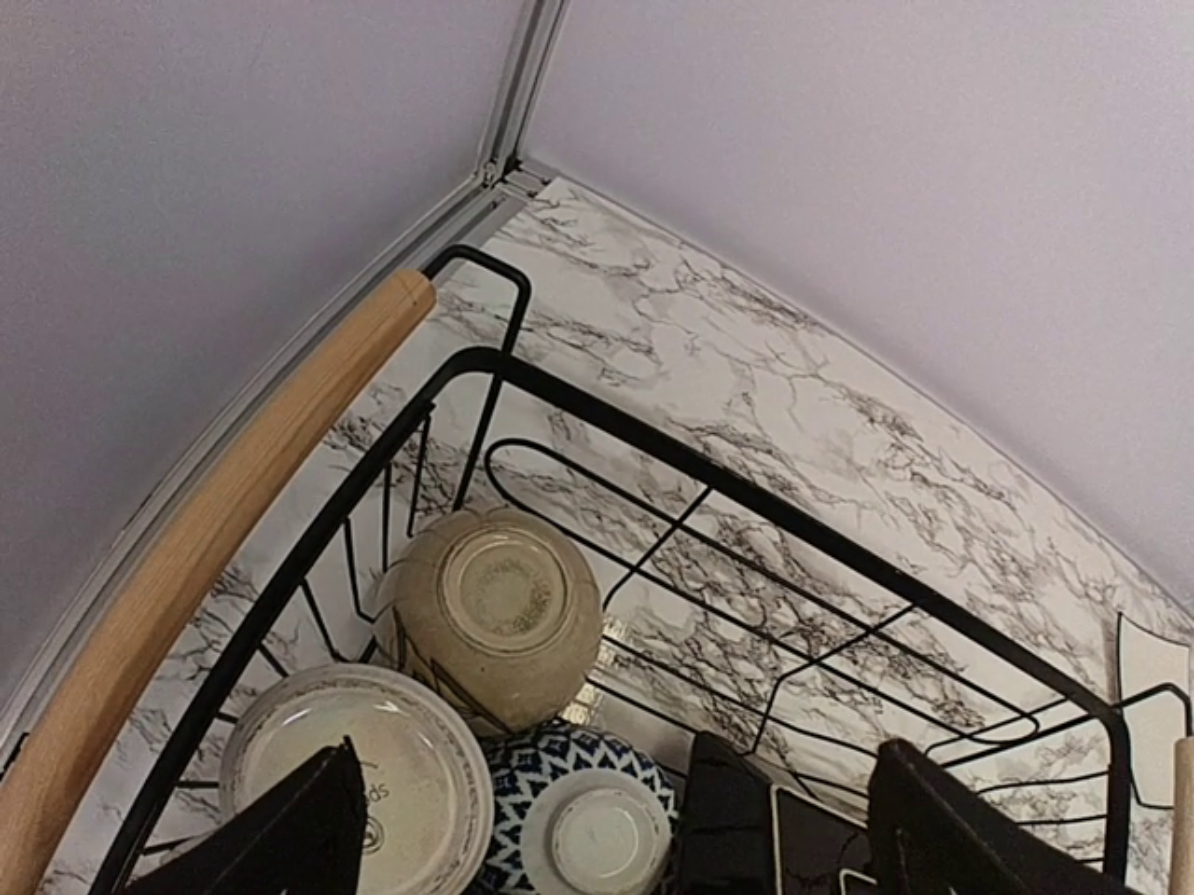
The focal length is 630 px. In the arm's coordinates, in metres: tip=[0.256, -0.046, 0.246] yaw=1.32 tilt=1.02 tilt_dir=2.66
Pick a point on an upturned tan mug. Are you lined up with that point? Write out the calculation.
Upturned tan mug: at (493, 618)
Where the gripper would land, going straight down: (503, 794)
Gap right in the picture ≈ 0.002 m
Gap up in the picture ≈ 0.075 m
Picture right, in the arm's axes = (cos(yaw), sin(yaw)) = (cos(1.32), sin(1.32)) = (0.248, 0.969)
Picture up, in the arm's axes = (-sin(yaw), cos(yaw)) = (-0.969, 0.248)
Move = gap right × picture right + gap up × picture up = 0.002 × (0.248, 0.969) + 0.075 × (-0.969, 0.248) = (-0.072, 0.021) m
New position = tip + move = (0.256, -0.046) + (-0.072, 0.021) = (0.184, -0.025) m
Length of the move = √((-0.072)² + 0.021²) = 0.075 m
Lined up (within 0.02 m)? 0.075 ≥ 0.02, so no
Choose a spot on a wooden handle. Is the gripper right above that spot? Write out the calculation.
Wooden handle: at (204, 560)
Where the gripper would land, going straight down: (503, 794)
Gap right in the picture ≈ -0.085 m
Gap up in the picture ≈ 0.042 m
Picture right, in the arm's axes = (cos(yaw), sin(yaw)) = (cos(1.32), sin(1.32)) = (0.248, 0.969)
Picture up, in the arm's axes = (-sin(yaw), cos(yaw)) = (-0.969, 0.248)
Move = gap right × picture right + gap up × picture up = -0.085 × (0.248, 0.969) + 0.042 × (-0.969, 0.248) = (-0.062, -0.072) m
New position = tip + move = (0.256, -0.046) + (-0.062, -0.072) = (0.194, -0.118) m
Length of the move = √((-0.062)² + (-0.072)²) = 0.095 m
Lined up (within 0.02 m)? 0.095 ≥ 0.02, so no
